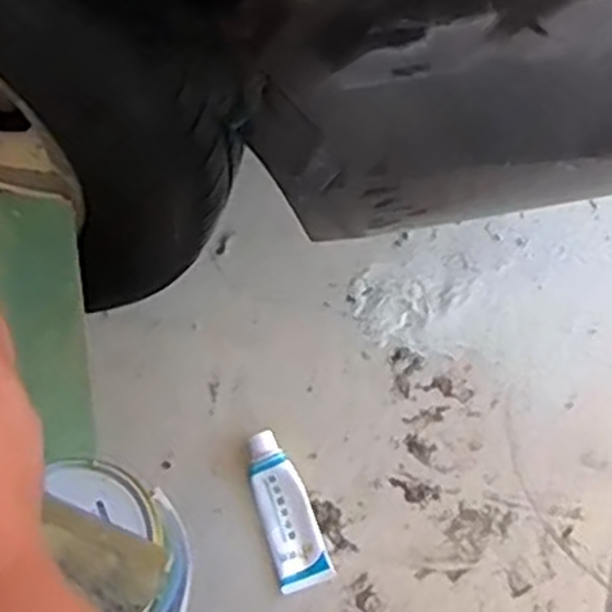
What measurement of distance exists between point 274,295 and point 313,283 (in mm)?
47

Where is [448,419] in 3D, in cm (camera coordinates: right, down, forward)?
(15.6, 12.3, 94.0)

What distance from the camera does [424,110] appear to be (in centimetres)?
49.3

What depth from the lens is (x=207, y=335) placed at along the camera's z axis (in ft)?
3.218

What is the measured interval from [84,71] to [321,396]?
0.483 meters

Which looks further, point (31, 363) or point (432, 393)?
point (432, 393)

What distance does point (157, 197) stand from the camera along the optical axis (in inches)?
27.39

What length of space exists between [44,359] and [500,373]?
48.1 cm

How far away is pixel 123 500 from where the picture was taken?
0.755 meters

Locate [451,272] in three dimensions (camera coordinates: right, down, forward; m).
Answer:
(0.173, -0.039, 1.016)

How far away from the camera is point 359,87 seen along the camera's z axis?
470 millimetres

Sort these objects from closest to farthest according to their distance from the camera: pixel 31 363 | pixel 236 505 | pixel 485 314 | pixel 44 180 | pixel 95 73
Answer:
1. pixel 95 73
2. pixel 44 180
3. pixel 31 363
4. pixel 236 505
5. pixel 485 314

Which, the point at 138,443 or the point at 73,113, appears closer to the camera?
the point at 73,113

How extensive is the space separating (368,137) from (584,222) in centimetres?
61.5

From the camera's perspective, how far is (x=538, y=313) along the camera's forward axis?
3.268ft

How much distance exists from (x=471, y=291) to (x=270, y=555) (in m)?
0.372

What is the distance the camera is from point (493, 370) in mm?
965

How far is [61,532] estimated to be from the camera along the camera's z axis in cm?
73.2

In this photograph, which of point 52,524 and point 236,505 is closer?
point 52,524

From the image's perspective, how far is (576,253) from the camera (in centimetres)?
102.6

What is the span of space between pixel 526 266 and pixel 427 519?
1.072ft

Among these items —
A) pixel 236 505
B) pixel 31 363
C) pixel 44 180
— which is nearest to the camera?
pixel 44 180

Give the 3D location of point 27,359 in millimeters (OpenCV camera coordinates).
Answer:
(-243, 46, 792)
